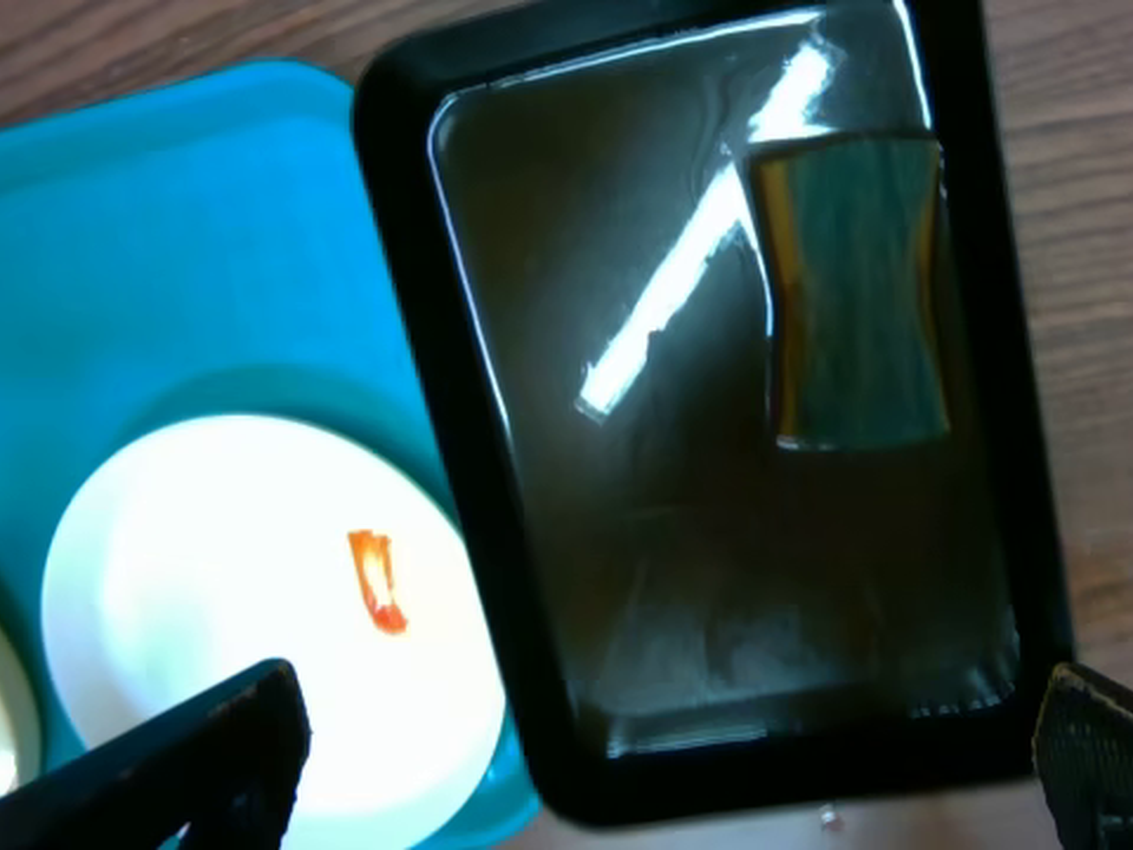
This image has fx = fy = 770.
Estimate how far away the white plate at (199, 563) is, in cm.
30.0
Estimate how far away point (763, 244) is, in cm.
26.4
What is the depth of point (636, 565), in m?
0.289
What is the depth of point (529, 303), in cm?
27.6
